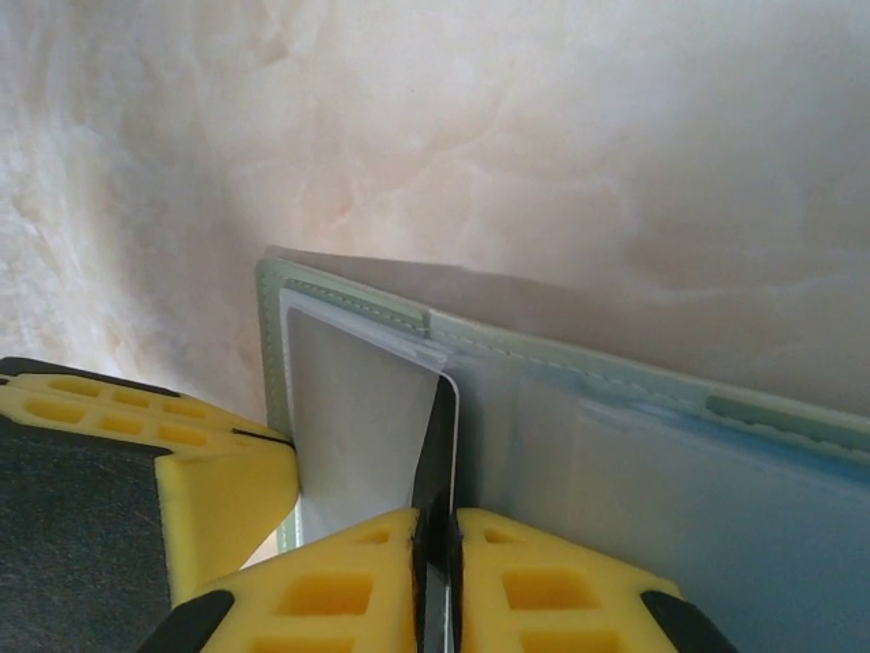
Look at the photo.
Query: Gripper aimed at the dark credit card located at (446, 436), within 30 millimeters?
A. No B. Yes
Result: B.
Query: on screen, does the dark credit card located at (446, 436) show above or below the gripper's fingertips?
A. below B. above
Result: B.
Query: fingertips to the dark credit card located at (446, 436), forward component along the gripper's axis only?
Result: 0.7 centimeters
